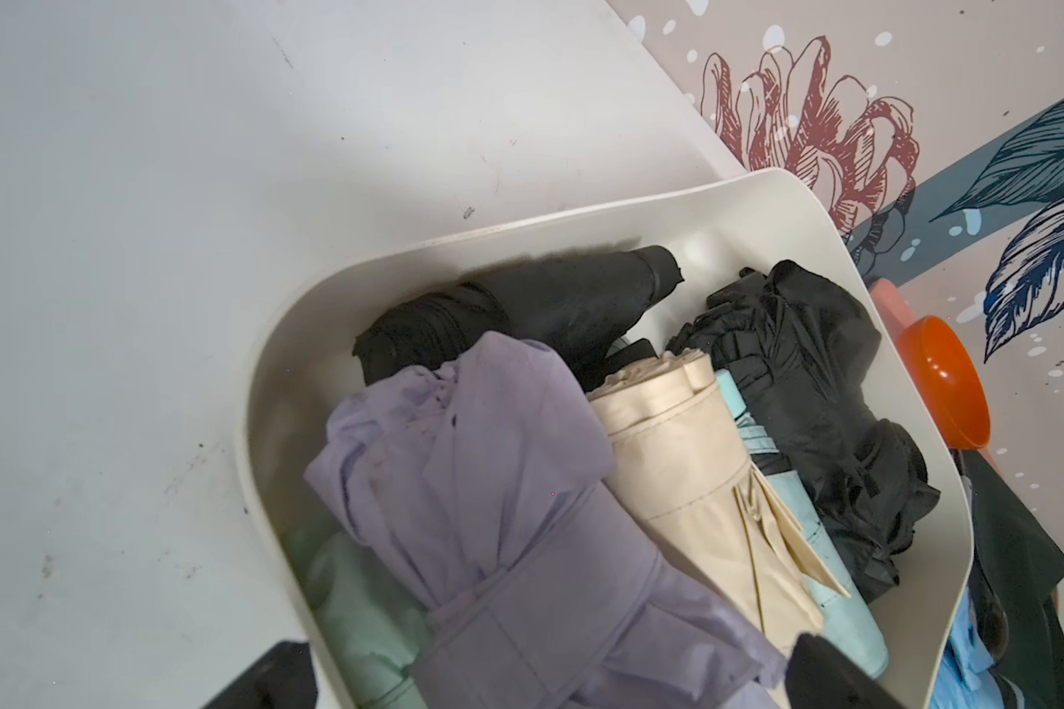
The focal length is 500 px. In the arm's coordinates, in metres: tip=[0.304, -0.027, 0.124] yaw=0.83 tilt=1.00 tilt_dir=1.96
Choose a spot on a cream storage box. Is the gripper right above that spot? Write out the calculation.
Cream storage box: at (283, 343)
Going straight down, the gripper lands at: (493, 649)
Gap right in the image ≈ -0.053 m
Gap up in the image ≈ 0.067 m
Image right, in the arm's axes = (cos(yaw), sin(yaw)) = (cos(0.83), sin(0.83)) = (0.675, 0.738)
Image up, in the arm's axes = (-sin(yaw), cos(yaw)) = (-0.738, 0.675)
Move = gap right × image right + gap up × image up = -0.053 × (0.675, 0.738) + 0.067 × (-0.738, 0.675) = (-0.085, 0.006) m
Goal = tip + move = (0.304, -0.027) + (-0.085, 0.006) = (0.219, -0.021) m
Distance to move = √((-0.085)² + 0.006²) = 0.085 m
Lined up (within 0.02 m)? 0.085 ≥ 0.02, so no
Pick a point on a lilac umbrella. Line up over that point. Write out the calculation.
Lilac umbrella: at (519, 558)
Going straight down, the gripper lands at: (493, 649)
Gap right in the image ≈ 0.004 m
Gap up in the image ≈ 0.018 m
Image right, in the arm's axes = (cos(yaw), sin(yaw)) = (cos(0.83), sin(0.83)) = (0.675, 0.738)
Image up, in the arm's axes = (-sin(yaw), cos(yaw)) = (-0.738, 0.675)
Move = gap right × image right + gap up × image up = 0.004 × (0.675, 0.738) + 0.018 × (-0.738, 0.675) = (-0.011, 0.015) m
Goal = tip + move = (0.304, -0.027) + (-0.011, 0.015) = (0.293, -0.012) m
Distance to move = √((-0.011)² + 0.015²) = 0.019 m
Lined up before moving (within 0.02 m)? 0.019 < 0.02, so yes
